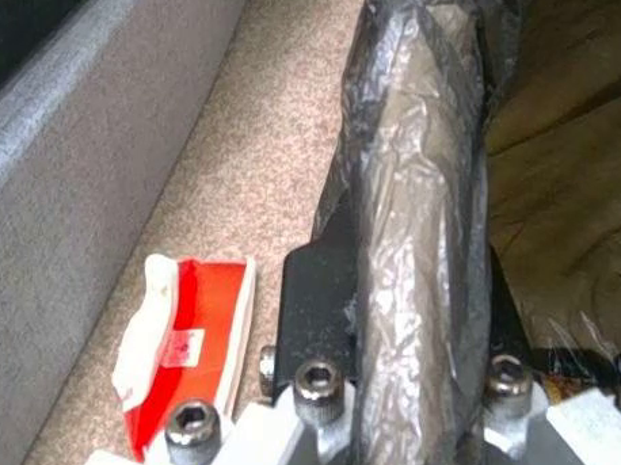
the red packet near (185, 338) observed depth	573 mm
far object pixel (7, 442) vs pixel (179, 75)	pixel (179, 75)
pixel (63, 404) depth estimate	581 mm
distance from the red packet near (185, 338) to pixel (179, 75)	215 mm
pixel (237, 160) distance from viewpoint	696 mm
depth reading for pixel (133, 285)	628 mm
